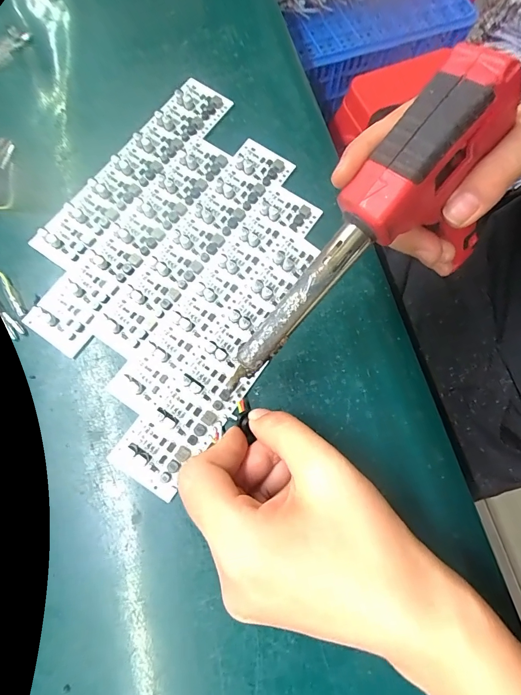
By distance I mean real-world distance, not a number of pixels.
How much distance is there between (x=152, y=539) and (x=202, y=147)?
0.256 metres

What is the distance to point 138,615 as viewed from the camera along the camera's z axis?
0.186 m

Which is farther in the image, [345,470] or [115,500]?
[115,500]

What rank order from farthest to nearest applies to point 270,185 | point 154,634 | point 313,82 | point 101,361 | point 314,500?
point 313,82 → point 270,185 → point 101,361 → point 154,634 → point 314,500

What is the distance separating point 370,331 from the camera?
0.226m

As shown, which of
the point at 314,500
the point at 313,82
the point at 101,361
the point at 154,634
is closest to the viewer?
the point at 314,500

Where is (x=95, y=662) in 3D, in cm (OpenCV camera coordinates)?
(-8.3, 15.7, 18.1)

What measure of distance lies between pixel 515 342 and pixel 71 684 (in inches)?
13.95

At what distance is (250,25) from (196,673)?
0.450m

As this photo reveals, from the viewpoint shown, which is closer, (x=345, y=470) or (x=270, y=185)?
(x=345, y=470)

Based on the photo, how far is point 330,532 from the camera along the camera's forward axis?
0.136 m

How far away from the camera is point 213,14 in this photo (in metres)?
0.299

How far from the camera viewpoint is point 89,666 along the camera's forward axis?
181 millimetres

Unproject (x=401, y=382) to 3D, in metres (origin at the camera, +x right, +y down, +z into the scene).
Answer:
(0.085, 0.021, 0.218)

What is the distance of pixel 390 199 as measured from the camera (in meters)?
0.153

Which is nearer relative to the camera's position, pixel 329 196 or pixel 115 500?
pixel 115 500

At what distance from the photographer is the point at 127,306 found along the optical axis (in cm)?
22.9

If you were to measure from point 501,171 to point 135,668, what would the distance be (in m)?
0.298

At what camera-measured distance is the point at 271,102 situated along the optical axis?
277mm

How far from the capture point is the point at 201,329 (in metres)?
0.224

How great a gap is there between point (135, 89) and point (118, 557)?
33.7 centimetres

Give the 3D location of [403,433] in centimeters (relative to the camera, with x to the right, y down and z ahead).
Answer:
(8.3, 5.0, 20.9)

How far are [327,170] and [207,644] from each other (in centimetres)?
29.6
